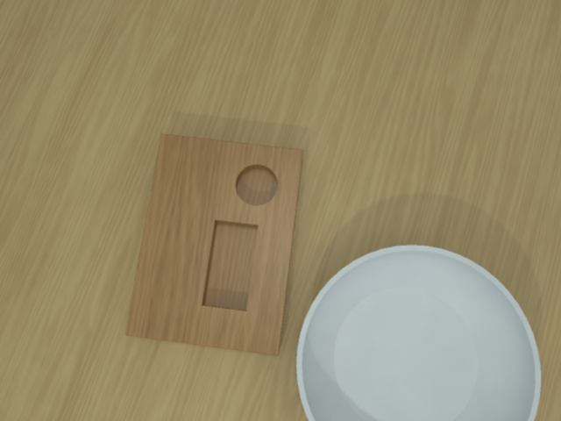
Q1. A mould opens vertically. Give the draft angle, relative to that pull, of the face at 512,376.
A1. 38 degrees

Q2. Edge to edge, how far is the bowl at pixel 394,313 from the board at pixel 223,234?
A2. 1.2 centimetres

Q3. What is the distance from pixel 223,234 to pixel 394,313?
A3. 11.0 centimetres

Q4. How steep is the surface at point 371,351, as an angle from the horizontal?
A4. 0 degrees

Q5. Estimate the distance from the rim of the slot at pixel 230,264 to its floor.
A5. 1.1 centimetres

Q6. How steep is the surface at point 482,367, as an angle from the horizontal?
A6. 30 degrees

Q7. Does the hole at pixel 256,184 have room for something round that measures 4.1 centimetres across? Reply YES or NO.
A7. NO

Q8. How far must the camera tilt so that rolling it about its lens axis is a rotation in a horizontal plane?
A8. 11 degrees

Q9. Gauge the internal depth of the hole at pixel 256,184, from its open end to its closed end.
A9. 1.0 centimetres

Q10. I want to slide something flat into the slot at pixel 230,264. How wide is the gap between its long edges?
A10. 2.6 centimetres

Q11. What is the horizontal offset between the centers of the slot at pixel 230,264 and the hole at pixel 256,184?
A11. 4.9 centimetres

